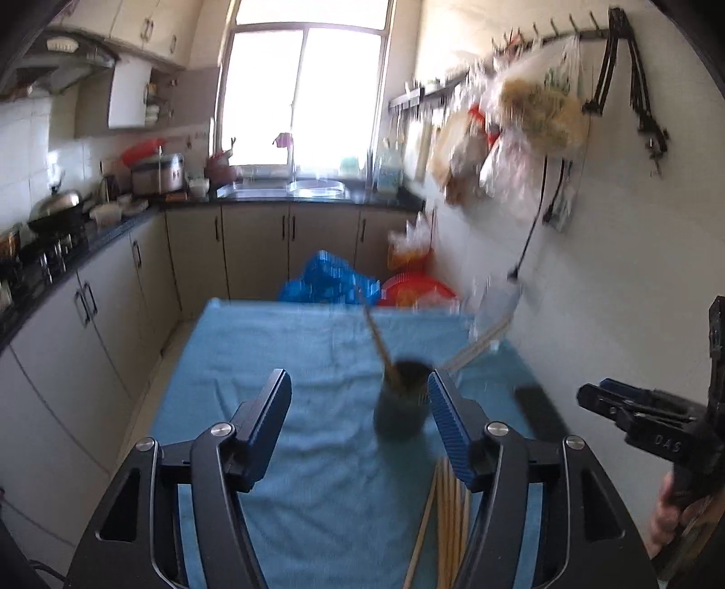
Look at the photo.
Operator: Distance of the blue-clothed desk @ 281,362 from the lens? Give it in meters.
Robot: roughly 0.465 m
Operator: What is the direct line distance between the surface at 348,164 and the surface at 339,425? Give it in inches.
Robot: roughly 70.7 in
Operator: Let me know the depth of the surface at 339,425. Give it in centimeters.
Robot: roughly 37.3 cm
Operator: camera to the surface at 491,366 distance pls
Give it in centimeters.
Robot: roughly 52.2 cm
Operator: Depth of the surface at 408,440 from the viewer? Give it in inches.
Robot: roughly 14.2 in
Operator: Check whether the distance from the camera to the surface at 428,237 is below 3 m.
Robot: yes
